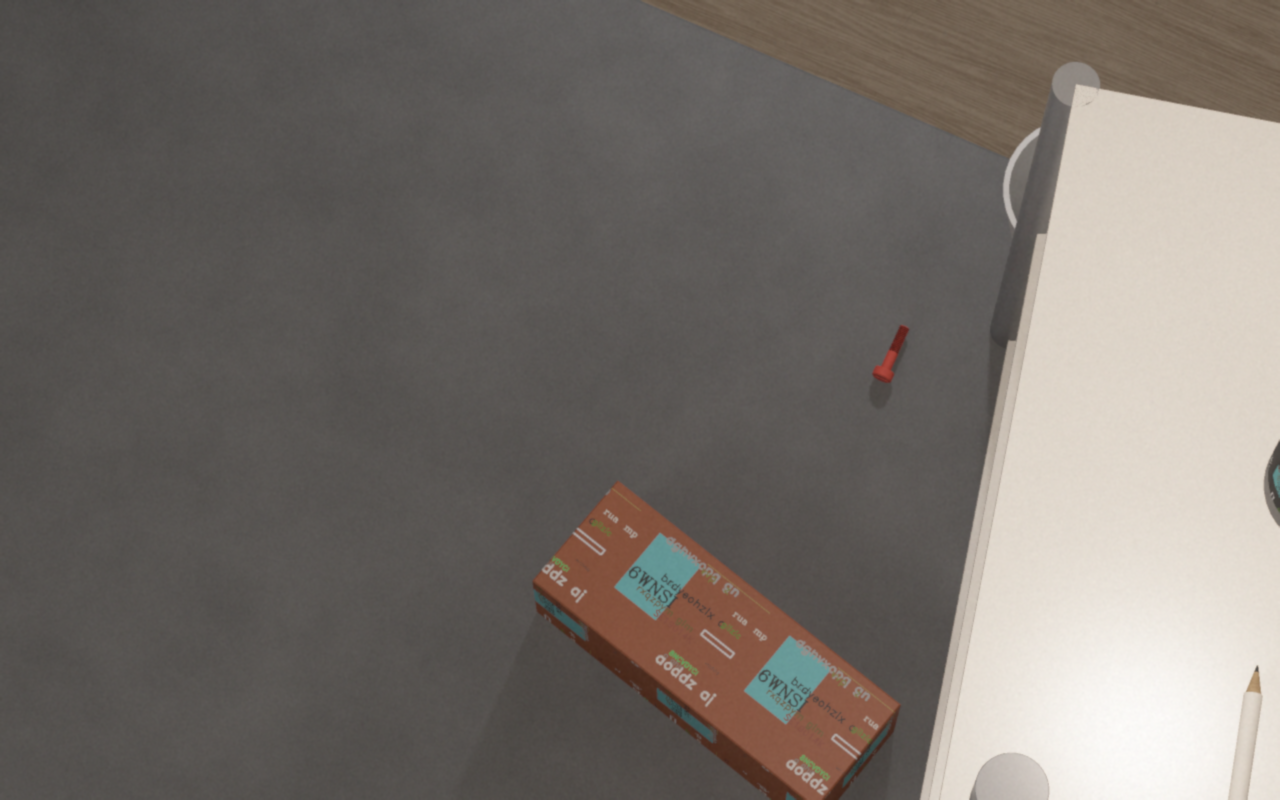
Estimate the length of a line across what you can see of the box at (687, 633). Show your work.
True size ≈ 19.4 cm
Opposite edges: (568, 538), (860, 772)
Size in the image = √((860 - 568)² + (772 - 538)²) = 374 px
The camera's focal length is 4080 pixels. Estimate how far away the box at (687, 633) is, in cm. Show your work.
Distance = focal length · true size / size in the image = 4080 · 19.4 / 374 = 211.6 cm
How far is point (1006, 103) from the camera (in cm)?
307.7
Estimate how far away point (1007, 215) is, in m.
2.160
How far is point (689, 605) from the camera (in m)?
2.113
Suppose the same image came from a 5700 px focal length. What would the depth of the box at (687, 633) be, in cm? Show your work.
Distance = focal length · true size / size in the image = 5700 · 19.4 / 374 = 295.7 cm
